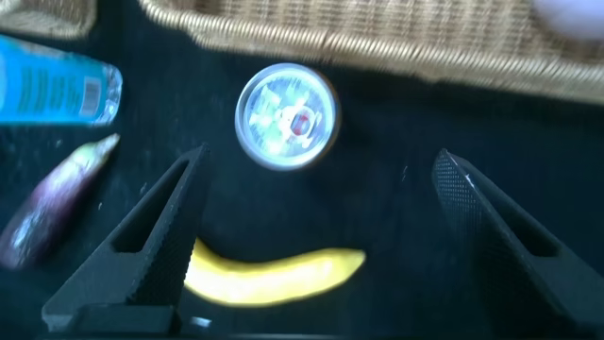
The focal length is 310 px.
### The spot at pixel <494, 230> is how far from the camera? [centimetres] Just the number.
8.8

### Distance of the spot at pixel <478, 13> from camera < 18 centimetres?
No.

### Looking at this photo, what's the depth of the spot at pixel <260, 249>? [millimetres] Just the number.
290

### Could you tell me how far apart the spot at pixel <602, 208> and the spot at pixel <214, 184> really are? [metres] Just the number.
0.322

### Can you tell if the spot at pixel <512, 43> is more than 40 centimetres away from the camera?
No.

